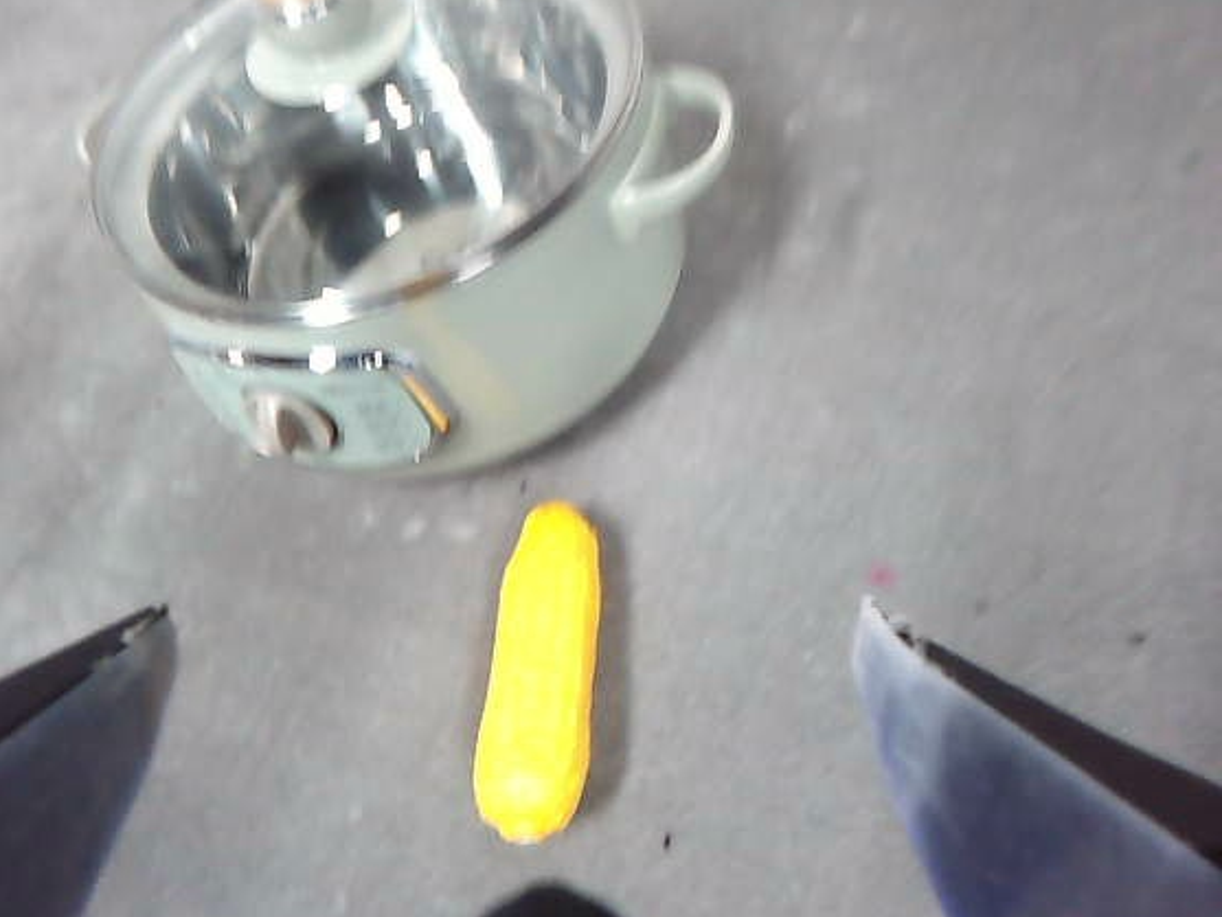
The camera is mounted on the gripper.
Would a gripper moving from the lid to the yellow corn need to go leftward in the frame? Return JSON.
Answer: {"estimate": "no"}
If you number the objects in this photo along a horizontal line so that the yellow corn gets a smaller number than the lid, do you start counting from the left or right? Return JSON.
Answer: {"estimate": "right"}
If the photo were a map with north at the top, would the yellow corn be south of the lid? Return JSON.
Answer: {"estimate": "yes"}
